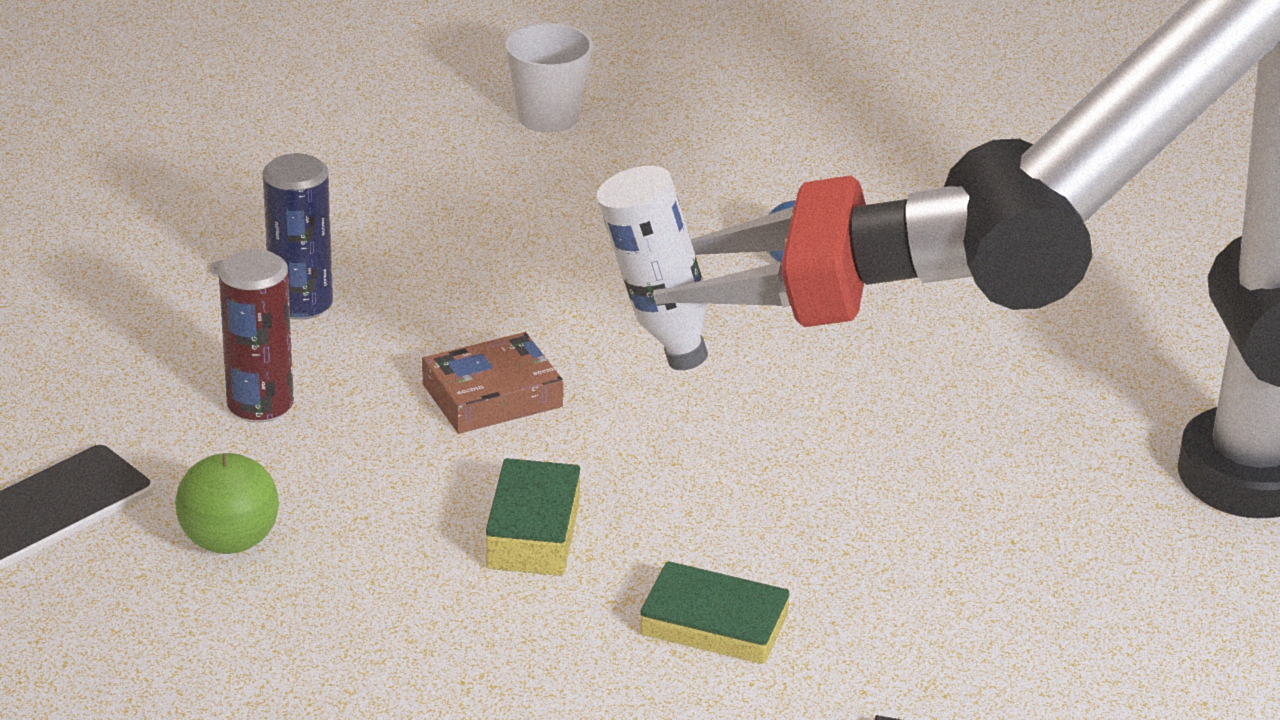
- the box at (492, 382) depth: 236 centimetres
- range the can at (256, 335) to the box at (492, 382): 19 centimetres
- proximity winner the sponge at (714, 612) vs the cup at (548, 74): the sponge
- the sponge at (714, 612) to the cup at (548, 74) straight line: 71 centimetres
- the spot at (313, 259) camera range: 244 centimetres
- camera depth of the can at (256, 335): 230 centimetres
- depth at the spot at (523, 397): 236 centimetres
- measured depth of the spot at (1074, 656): 215 centimetres
